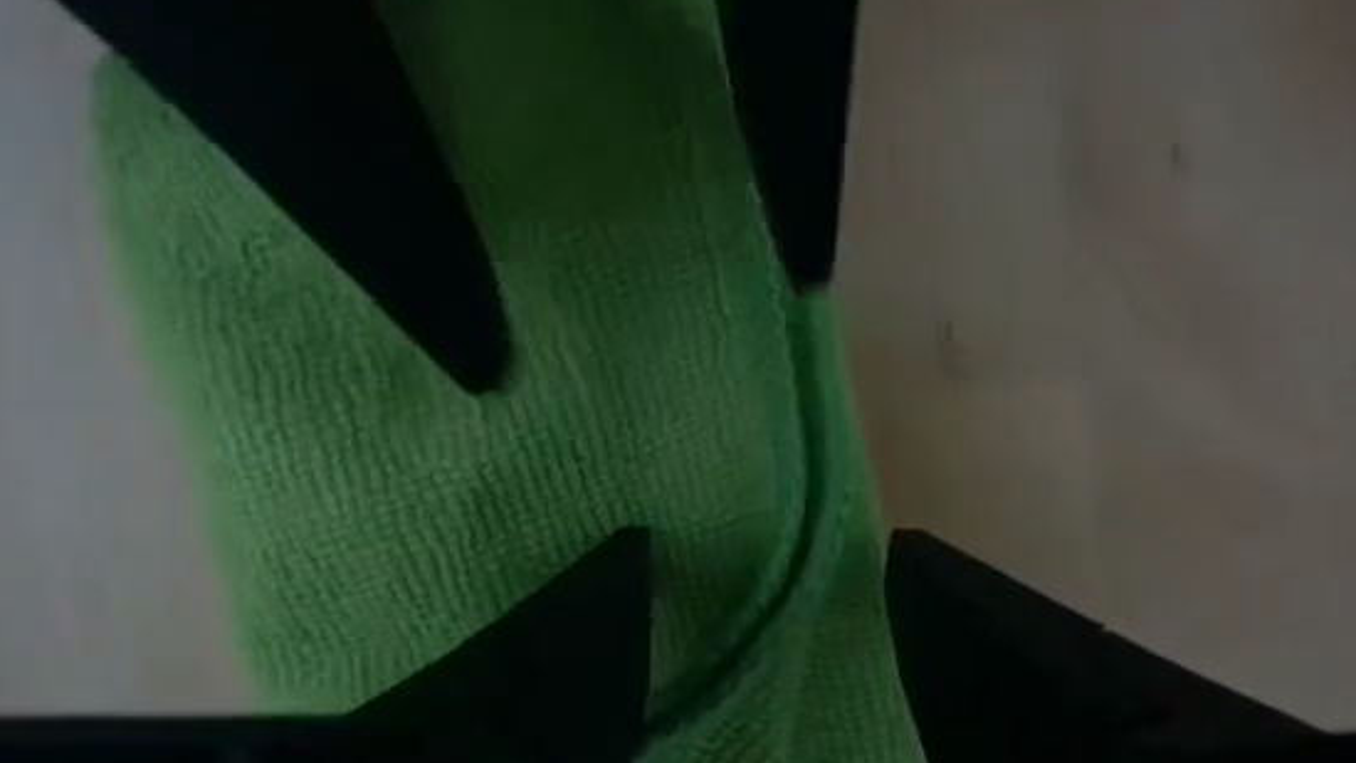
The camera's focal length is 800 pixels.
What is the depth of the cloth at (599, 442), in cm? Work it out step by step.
Physical span ≈ 10.9 cm
Edges: (212, 526), (845, 389)
Span in pixels = √((845 - 212)² + (526 - 389)²) = 648 px
Depth = focal length × physical span / span in pixels = 800 × 10.9 / 648 = 13.5 cm
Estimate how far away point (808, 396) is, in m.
0.121
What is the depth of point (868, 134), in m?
0.125
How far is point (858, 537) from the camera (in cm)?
12.1
